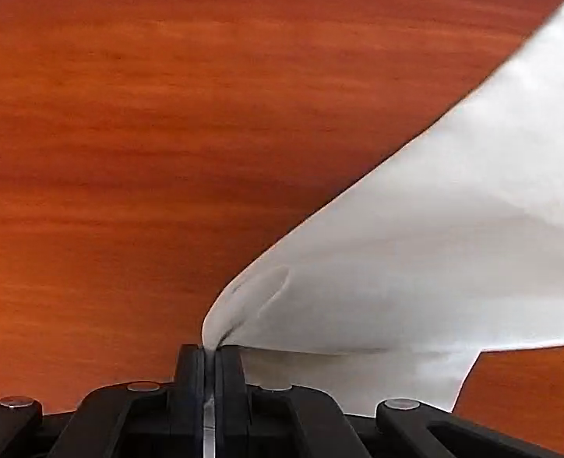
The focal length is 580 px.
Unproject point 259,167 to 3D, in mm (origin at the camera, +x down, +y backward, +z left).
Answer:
(-27, -260, 10)

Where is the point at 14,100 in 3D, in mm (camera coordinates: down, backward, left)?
(-68, -279, 140)

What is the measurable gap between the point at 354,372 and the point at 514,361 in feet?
0.241

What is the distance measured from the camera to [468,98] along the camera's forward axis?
0.856 feet

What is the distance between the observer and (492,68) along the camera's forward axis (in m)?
0.276

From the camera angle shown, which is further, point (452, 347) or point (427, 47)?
point (427, 47)

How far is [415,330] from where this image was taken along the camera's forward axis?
220 millimetres

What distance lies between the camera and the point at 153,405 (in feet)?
0.327

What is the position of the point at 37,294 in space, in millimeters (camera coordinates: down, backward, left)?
(30, -244, 108)

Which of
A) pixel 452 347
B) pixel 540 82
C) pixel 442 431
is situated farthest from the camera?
pixel 540 82

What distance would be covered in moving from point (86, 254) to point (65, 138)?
0.062 meters

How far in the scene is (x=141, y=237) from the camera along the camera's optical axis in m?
0.251

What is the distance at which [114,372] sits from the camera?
0.231 m

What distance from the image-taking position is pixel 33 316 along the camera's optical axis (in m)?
0.240

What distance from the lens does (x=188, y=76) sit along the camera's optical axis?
278 mm

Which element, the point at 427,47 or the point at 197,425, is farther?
the point at 427,47

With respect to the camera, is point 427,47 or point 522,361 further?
point 427,47

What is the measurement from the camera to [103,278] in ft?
0.806

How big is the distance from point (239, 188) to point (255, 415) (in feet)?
0.539

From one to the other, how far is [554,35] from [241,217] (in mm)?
193

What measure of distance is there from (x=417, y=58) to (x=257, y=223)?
0.384 feet

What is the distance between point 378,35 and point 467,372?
16.9 centimetres

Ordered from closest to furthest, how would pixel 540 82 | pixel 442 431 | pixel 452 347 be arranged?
1. pixel 442 431
2. pixel 452 347
3. pixel 540 82
